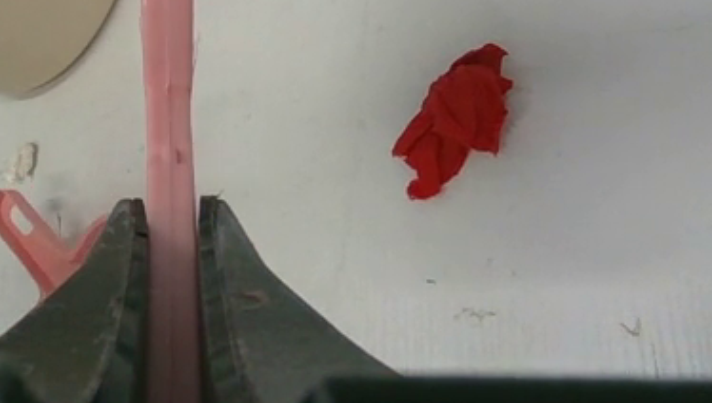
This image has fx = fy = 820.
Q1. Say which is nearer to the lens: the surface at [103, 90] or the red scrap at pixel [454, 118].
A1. The red scrap at pixel [454, 118].

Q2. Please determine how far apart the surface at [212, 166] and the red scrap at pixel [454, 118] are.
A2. 15.7 cm.

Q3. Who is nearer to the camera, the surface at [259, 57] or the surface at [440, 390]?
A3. The surface at [440, 390].

